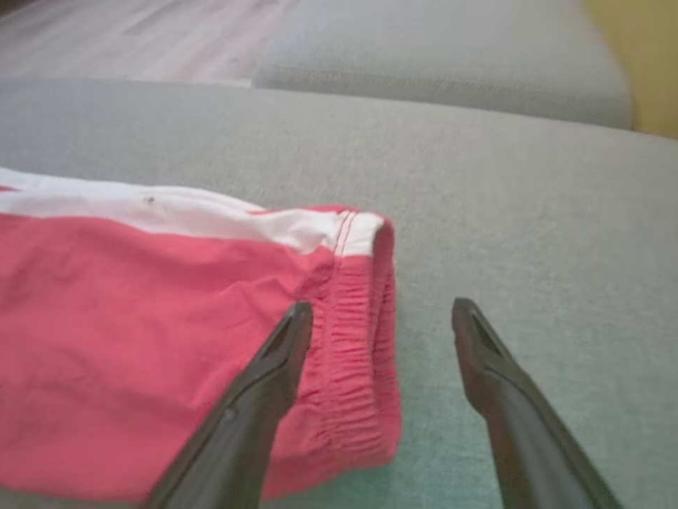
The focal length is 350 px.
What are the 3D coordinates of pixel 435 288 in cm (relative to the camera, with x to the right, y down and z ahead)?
(5.4, 1.9, 19.0)

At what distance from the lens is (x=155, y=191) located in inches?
8.05

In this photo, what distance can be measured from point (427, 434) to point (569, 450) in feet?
0.330

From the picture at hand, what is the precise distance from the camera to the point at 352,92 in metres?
0.489

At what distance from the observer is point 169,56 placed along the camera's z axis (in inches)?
54.70

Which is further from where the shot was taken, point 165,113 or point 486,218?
point 165,113

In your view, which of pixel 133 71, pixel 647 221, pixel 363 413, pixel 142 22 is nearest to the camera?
pixel 363 413

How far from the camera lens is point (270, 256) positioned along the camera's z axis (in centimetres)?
15.8

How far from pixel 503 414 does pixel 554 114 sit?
50.0 cm

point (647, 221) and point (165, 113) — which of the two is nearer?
point (647, 221)

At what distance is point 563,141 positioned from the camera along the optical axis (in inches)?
11.54

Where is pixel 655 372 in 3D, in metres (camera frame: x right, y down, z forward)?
(0.161, 0.059, 0.153)

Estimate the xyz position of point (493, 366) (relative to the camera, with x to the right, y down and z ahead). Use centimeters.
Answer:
(3.7, 2.7, 7.8)

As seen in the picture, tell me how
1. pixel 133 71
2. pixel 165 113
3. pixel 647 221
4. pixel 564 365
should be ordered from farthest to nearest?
pixel 133 71, pixel 165 113, pixel 647 221, pixel 564 365

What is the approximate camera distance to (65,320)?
0.566 feet

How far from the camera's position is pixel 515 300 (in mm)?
183

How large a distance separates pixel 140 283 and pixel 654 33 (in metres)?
0.698

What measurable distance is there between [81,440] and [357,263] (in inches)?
5.06

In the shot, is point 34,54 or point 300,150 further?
point 34,54

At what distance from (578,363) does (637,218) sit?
13.6 cm

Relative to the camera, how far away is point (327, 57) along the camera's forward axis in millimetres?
496

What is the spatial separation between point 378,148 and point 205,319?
0.614ft

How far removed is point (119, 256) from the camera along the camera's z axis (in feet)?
0.621
